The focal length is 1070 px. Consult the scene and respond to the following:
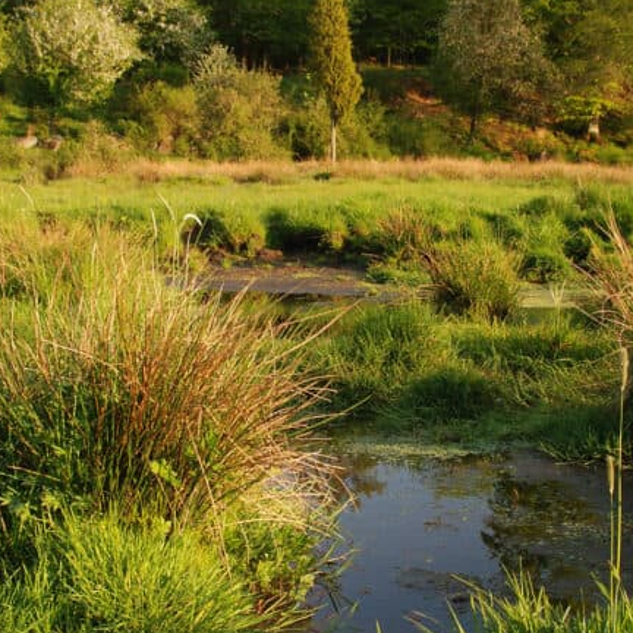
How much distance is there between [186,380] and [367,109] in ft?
130

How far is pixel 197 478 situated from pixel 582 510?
2381 millimetres

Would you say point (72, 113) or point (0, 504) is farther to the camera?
point (72, 113)

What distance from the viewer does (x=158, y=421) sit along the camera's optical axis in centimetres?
471

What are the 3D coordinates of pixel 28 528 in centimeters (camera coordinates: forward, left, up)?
(448, 121, -89)

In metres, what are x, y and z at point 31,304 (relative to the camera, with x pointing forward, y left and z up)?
(6.28, 1.65, 0.07)

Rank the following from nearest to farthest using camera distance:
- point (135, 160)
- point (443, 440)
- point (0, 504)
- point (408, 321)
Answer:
1. point (0, 504)
2. point (443, 440)
3. point (408, 321)
4. point (135, 160)

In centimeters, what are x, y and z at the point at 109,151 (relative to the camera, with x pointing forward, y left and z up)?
(3235, 612, 485)

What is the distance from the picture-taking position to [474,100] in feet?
148

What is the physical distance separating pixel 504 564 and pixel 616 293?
2640mm

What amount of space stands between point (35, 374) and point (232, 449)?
37.5 inches

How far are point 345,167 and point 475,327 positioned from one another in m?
17.5

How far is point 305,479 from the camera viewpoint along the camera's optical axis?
6337 mm

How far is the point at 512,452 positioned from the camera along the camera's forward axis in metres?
7.23

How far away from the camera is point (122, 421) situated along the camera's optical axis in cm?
470

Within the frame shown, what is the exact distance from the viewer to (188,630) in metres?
4.00

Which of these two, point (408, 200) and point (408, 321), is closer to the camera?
point (408, 321)

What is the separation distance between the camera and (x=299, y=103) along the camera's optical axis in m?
42.2

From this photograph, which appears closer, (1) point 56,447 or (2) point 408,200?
(1) point 56,447

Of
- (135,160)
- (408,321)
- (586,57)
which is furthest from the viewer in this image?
(586,57)

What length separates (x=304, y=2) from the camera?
51887 mm

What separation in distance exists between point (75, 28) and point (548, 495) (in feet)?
127

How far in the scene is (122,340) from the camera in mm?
4791
